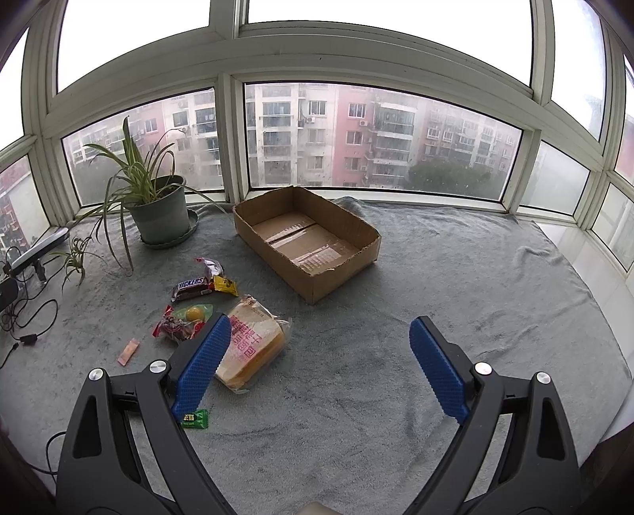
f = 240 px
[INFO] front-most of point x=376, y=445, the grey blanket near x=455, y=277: Point x=376, y=445.
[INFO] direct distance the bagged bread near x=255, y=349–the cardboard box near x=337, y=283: 6.8 inches.
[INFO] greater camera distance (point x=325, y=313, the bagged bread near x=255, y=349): Point x=325, y=313.
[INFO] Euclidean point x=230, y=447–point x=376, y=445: 6.5 inches.
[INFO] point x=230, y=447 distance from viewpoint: 7.7 inches.
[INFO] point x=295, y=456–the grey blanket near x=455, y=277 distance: 16.2 inches.
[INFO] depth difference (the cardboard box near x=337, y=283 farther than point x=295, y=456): 7.5 inches.
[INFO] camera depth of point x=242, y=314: 11.6 inches.
